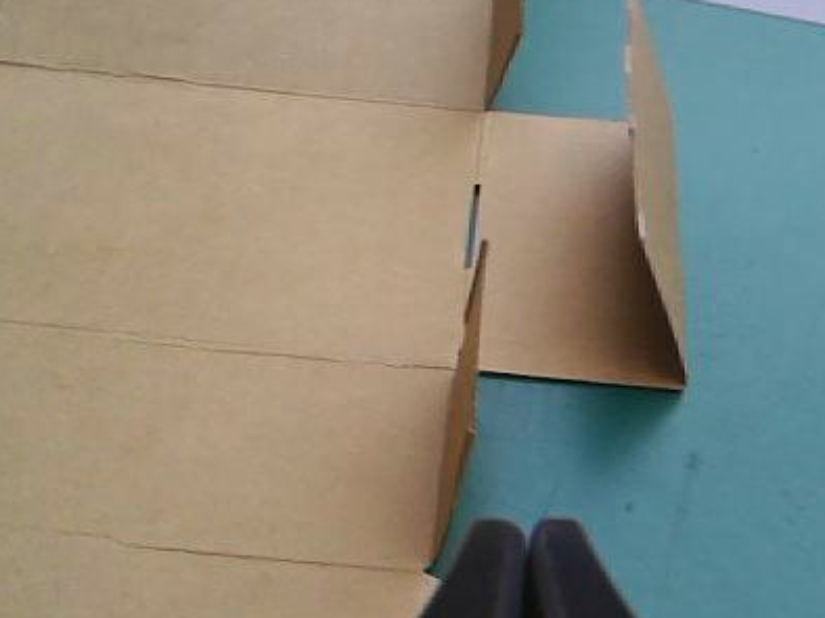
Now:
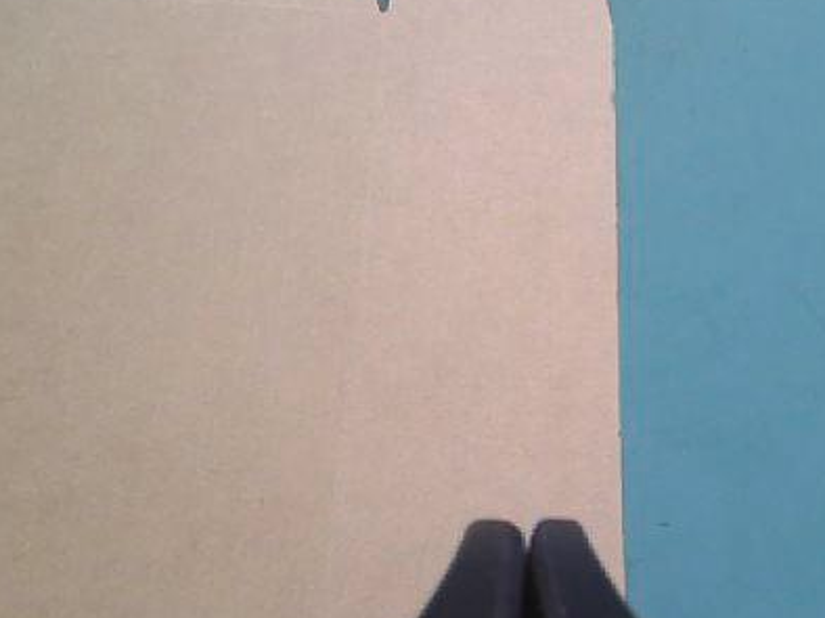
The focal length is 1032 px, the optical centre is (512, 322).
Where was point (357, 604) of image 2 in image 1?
out of view
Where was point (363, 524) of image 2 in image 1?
out of view
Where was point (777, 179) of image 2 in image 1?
out of view
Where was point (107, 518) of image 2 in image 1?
out of view
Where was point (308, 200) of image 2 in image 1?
hidden
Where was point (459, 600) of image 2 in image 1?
on the gripper
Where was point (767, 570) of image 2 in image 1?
out of view
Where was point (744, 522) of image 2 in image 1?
out of view
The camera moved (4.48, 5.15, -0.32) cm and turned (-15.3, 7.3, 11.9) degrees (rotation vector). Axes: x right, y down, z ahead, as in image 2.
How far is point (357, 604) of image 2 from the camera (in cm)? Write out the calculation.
In image 1: out of view, so can't triangulate
Depth by eye ≈ 34.3 cm
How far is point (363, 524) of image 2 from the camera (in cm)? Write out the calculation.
In image 1: out of view, so can't triangulate
Depth by eye ≈ 35.4 cm
